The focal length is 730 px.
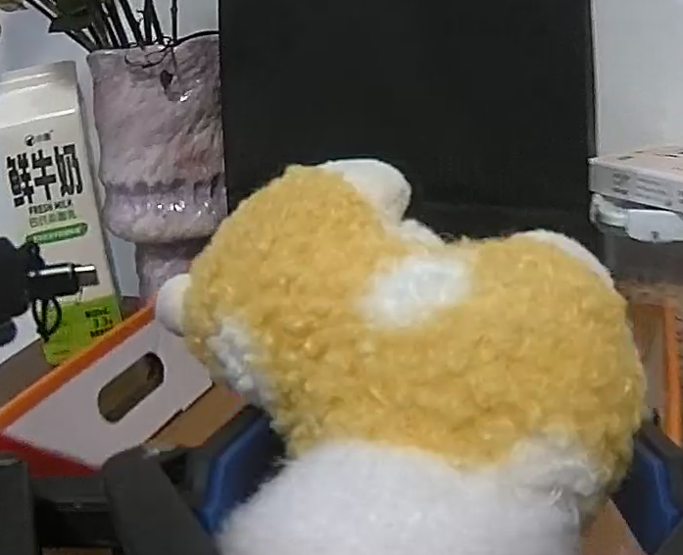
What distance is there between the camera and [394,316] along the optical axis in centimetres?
11.2

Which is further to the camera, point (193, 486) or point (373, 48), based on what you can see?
point (373, 48)

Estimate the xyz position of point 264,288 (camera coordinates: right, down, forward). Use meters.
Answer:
(-0.013, 0.002, 0.126)

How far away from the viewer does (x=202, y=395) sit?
50.0 cm

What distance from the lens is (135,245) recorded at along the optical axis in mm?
579

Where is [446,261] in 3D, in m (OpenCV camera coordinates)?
(0.017, -0.003, 0.118)

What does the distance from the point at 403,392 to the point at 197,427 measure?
1.256ft

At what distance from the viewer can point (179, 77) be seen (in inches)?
19.63

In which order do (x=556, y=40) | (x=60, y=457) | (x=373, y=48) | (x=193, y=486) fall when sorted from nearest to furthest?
(x=193, y=486) → (x=60, y=457) → (x=556, y=40) → (x=373, y=48)

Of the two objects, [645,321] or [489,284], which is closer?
[489,284]

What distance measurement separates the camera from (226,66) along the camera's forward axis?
1.588 ft

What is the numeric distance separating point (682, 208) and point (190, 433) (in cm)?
33.4

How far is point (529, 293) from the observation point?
0.109 metres

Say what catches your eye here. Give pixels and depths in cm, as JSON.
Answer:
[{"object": "yellow-and-white plush toy", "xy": [419, 319], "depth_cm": 11.0}]

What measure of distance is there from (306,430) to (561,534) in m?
0.041

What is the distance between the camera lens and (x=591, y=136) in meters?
0.401

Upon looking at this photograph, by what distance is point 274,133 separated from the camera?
19.14 inches
